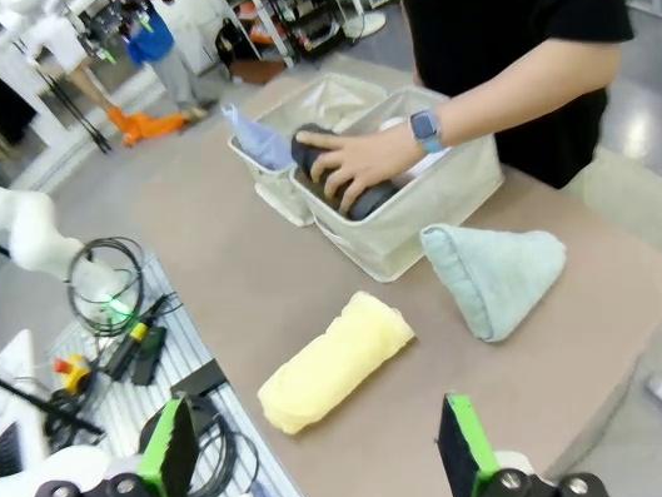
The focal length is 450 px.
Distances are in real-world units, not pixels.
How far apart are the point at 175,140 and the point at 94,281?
253.5cm

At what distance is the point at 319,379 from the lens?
22.37 inches

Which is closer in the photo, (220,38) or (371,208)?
(371,208)

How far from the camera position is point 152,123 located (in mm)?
3499

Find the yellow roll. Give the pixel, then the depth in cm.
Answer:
(334, 361), 57.6 cm

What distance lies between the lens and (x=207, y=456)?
0.785 m

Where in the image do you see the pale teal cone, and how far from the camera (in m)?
(491,277), 0.502 m

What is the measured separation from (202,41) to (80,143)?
1.497m

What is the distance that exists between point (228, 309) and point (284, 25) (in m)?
2.816

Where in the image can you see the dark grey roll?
[313, 153]

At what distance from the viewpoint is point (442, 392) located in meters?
0.561

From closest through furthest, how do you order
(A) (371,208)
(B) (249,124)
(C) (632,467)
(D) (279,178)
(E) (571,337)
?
1. (E) (571,337)
2. (A) (371,208)
3. (D) (279,178)
4. (B) (249,124)
5. (C) (632,467)

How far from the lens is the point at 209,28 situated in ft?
12.541

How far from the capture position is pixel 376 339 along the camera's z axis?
0.584m

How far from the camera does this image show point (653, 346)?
1.187 meters

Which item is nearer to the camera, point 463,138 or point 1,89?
point 463,138

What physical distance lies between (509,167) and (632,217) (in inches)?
45.32

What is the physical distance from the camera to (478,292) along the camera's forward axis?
502 mm

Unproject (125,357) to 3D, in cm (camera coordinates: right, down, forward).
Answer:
(-50.1, 26.1, 100.9)

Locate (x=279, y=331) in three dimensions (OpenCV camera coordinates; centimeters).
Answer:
(-8.3, 13.4, 72.6)
